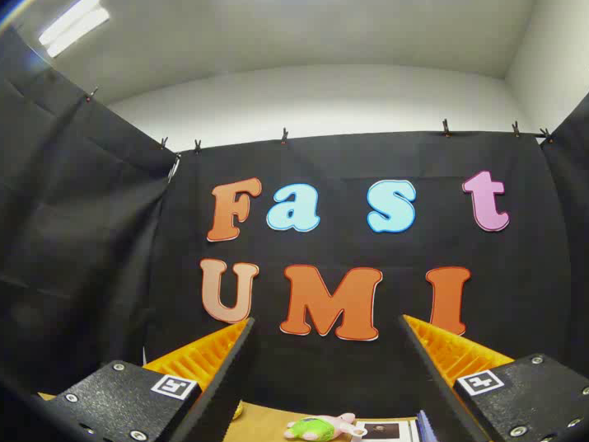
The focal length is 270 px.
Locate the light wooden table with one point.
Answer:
(264, 439)

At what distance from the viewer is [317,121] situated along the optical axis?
79.73 inches

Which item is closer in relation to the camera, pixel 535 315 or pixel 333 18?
pixel 535 315

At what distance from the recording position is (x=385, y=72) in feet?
7.13

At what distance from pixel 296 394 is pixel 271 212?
33.94 inches

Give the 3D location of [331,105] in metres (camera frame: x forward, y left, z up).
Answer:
(2.077, -0.291, 1.121)

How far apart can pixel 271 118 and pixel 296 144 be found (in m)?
1.01

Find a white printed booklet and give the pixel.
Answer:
(381, 439)

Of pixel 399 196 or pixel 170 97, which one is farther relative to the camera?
pixel 170 97

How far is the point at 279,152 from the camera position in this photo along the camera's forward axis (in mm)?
1297

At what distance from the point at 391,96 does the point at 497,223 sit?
1780mm

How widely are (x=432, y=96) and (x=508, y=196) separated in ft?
5.61

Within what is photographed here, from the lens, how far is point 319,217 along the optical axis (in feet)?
3.53

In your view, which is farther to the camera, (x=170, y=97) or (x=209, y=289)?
(x=170, y=97)

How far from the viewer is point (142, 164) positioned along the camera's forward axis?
4.276ft

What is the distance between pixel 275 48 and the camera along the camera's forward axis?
2.13 meters

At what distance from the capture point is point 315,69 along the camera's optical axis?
229.7 cm

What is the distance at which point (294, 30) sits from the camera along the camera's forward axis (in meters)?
1.89

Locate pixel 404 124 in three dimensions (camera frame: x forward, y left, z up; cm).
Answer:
(191.4, -86.5, 88.5)
